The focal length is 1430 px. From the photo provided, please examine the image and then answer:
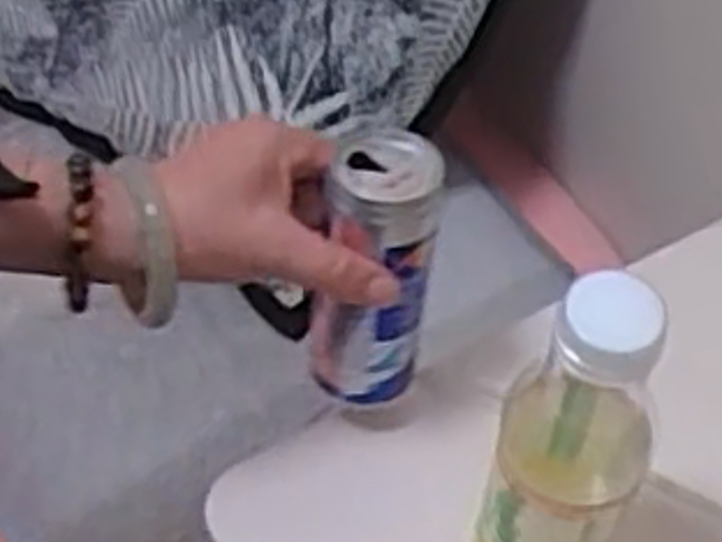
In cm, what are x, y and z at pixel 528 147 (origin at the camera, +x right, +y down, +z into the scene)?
(13.9, -10.2, 117.6)

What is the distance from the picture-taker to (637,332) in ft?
1.696

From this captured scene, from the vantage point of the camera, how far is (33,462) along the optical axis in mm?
1011

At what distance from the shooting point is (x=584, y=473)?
1.945ft

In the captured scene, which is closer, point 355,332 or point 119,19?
point 355,332

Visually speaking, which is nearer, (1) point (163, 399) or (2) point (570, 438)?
(2) point (570, 438)

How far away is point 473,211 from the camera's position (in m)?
1.072

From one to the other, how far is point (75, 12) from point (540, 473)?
58.5 centimetres

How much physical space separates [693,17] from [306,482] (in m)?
0.529

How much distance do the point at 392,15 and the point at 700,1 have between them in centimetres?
23.9

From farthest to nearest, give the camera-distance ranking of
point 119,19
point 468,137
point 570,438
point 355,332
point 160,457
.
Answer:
1. point 468,137
2. point 119,19
3. point 160,457
4. point 355,332
5. point 570,438

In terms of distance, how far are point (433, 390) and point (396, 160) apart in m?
0.154

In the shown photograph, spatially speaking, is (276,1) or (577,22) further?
(577,22)

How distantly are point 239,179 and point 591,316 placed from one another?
0.178 m

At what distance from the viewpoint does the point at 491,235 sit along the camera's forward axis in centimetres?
107.4

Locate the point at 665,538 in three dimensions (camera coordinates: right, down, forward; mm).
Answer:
(144, 127, 675)

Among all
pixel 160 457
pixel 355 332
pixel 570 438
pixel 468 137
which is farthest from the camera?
pixel 468 137

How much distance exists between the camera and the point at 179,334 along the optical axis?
97.8 cm

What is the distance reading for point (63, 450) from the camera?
3.258ft

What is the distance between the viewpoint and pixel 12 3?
1.082 meters

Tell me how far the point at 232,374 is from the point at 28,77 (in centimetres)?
29.4

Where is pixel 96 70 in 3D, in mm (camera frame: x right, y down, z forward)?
(-189, -143, 1018)

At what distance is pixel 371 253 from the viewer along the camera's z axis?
62.6 cm
